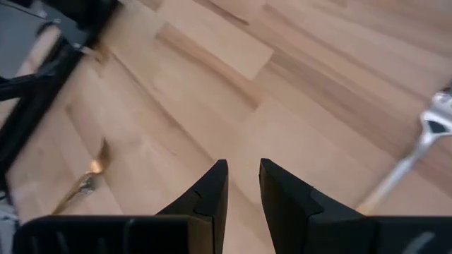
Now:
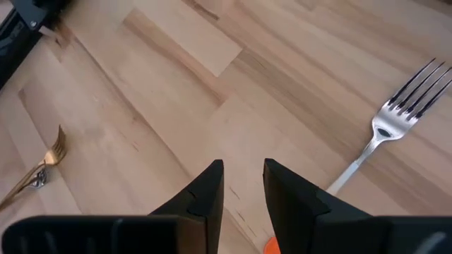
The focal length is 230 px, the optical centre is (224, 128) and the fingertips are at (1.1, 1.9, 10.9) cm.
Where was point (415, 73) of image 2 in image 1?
out of view
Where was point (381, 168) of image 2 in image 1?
[436, 166]
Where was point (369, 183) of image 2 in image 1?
[423, 182]
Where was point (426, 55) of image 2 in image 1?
out of view
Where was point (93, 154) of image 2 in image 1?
[135, 162]
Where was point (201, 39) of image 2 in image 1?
[232, 44]
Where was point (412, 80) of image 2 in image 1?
out of view
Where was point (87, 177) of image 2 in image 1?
[130, 184]
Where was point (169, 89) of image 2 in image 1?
[203, 95]
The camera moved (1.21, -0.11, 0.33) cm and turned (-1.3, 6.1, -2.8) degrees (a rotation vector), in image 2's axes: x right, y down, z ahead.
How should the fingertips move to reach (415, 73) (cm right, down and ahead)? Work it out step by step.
In image 1: out of view, so can't triangulate
Depth by eye ≈ 18.7 cm
Right of the camera ≈ 15.8 cm
Down from the camera ≈ -4.6 cm
Offset = (right, down, depth) − fingertips = (15.8, -4.6, 18.7) − (1.1, 1.9, 10.9) = (14.7, -6.5, 7.8) cm
Between the fingers? no
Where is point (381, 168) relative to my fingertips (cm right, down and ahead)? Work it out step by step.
In image 1: (436, 166)
Lens distortion: small, but the point shifts too little to triangulate reliably
Depth by eye ≈ 18.2 cm
Right of the camera ≈ 12.6 cm
Down from the camera ≈ 3.3 cm
Offset = (right, down, depth) − fingertips = (12.6, 3.3, 18.2) − (1.1, 1.9, 10.9) = (11.5, 1.4, 7.3) cm
Between the fingers? no
